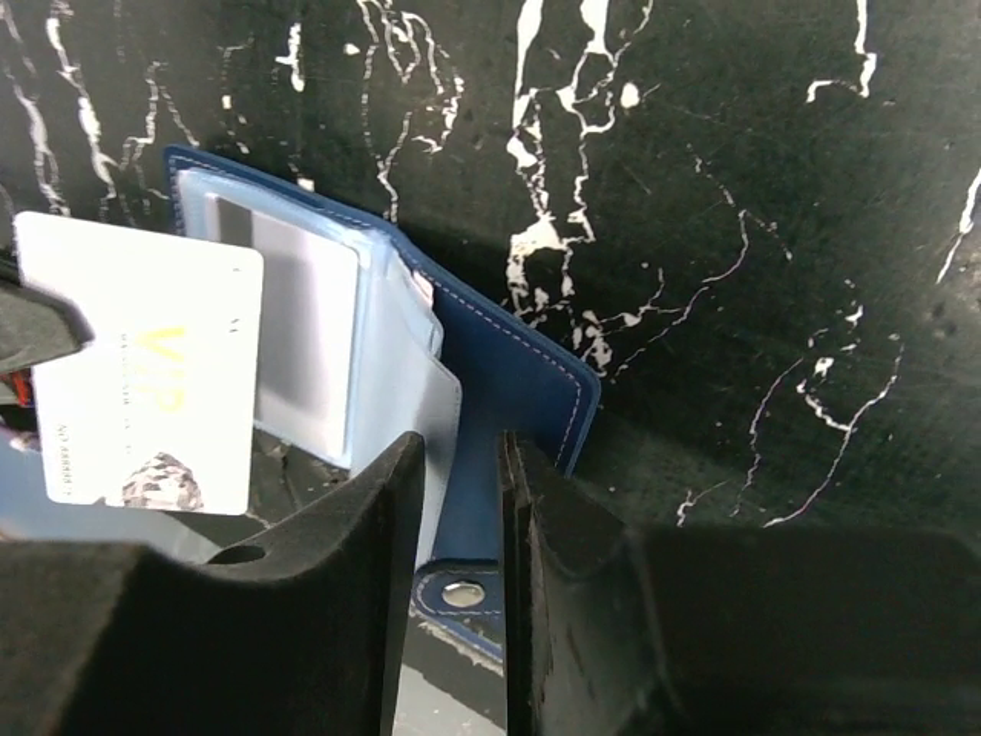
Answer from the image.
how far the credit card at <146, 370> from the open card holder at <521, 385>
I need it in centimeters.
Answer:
9.9 centimeters
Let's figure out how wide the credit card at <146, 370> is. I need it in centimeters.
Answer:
4.8 centimeters
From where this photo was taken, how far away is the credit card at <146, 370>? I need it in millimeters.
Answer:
157 millimeters
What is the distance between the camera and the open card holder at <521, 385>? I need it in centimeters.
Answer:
16.1 centimeters
